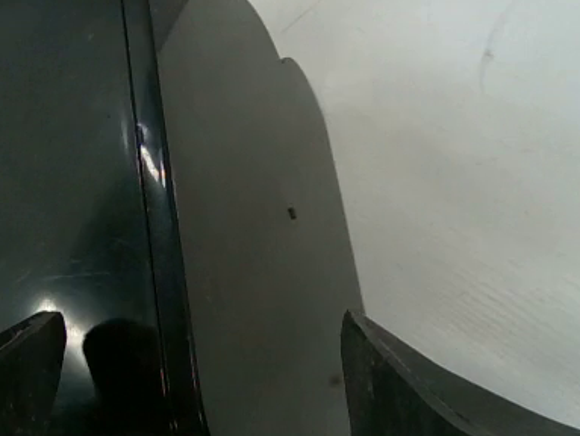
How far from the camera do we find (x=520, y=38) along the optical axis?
31.4 cm

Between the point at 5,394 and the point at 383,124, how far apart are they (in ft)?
0.863

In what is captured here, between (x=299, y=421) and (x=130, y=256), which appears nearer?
(x=130, y=256)

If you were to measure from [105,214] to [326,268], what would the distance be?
129 mm

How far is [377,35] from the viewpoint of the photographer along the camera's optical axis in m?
0.344

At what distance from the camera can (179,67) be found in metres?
0.173

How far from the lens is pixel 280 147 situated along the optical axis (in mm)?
247

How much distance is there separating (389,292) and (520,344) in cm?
6.5

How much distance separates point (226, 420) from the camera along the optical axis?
0.466 feet

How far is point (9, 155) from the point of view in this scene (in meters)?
0.174

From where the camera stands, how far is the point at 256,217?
7.79 inches

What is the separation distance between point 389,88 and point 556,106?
0.082m

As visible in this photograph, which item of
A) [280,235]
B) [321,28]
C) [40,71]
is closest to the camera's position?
[40,71]

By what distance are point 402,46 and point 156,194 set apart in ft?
0.741

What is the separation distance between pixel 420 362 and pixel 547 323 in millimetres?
194

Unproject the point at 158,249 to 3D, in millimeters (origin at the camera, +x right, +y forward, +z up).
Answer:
(-33, 147, -8)

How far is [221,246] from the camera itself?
0.166 m

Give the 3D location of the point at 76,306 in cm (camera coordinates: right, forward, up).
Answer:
(-5.7, 15.2, -2.4)

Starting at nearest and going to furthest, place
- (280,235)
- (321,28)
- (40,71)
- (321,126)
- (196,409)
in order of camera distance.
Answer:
1. (196,409)
2. (40,71)
3. (280,235)
4. (321,126)
5. (321,28)

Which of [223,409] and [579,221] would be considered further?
[579,221]

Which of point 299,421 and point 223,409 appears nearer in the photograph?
point 223,409

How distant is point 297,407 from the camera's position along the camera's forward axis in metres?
0.185

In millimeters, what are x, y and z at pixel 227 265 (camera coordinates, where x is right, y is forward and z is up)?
(-18, 167, -14)
